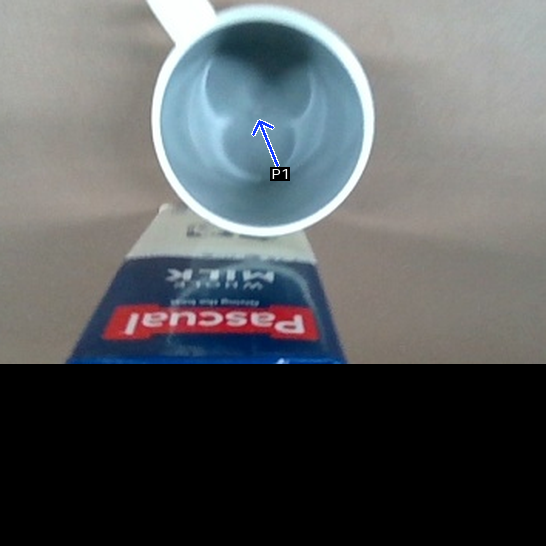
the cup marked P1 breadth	79mm.
